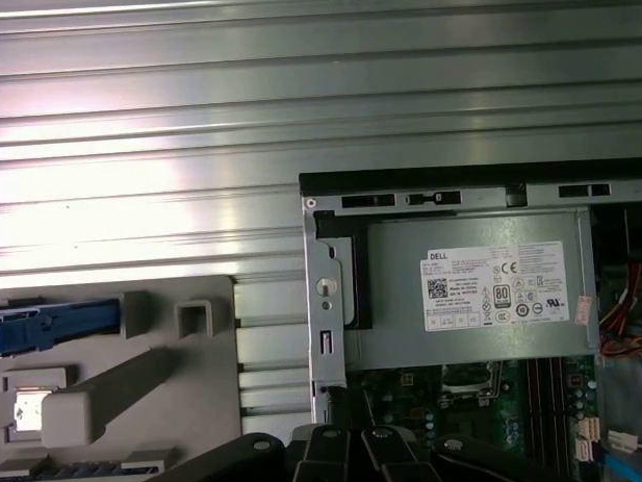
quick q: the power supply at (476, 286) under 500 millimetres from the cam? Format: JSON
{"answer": true}
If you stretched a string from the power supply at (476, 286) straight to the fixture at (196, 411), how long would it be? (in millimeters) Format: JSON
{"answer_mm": 271}
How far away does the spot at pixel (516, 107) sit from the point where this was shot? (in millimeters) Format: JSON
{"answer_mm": 389}
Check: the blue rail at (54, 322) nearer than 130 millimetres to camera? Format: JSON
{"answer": false}
